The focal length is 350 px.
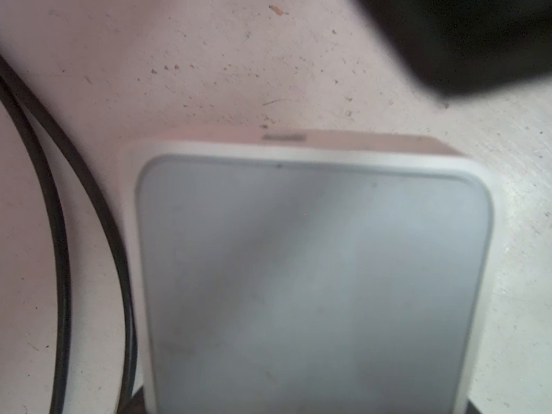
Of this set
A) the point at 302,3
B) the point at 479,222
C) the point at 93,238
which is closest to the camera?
the point at 479,222

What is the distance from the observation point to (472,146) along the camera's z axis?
161 mm

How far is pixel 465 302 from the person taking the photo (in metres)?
0.066

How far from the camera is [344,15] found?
0.158m

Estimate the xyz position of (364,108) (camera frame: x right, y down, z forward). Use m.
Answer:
(0.042, -0.044, 0.163)

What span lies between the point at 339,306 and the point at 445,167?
1.23 inches

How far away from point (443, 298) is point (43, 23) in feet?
0.673

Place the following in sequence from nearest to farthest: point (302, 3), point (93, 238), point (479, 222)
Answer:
1. point (479, 222)
2. point (302, 3)
3. point (93, 238)

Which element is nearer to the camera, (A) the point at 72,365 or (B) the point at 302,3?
(B) the point at 302,3

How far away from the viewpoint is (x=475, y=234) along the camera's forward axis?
62 millimetres

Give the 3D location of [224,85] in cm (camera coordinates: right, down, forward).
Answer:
(-2.4, -5.5, 16.8)

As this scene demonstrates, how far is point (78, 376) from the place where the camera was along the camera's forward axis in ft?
0.653

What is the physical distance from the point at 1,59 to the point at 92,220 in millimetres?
83

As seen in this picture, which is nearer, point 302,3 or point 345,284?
point 345,284

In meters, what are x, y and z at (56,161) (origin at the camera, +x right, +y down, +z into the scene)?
(-0.110, -0.022, 0.183)

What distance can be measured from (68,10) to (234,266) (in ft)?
0.553

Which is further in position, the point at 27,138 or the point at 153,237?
the point at 27,138

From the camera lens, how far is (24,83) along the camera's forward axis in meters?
0.179

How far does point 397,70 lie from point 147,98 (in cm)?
12.0

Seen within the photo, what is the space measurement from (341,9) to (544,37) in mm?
92

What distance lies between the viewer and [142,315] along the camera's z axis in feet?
0.247

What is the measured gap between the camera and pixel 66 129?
0.180 metres

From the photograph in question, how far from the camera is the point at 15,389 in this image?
20.4 centimetres
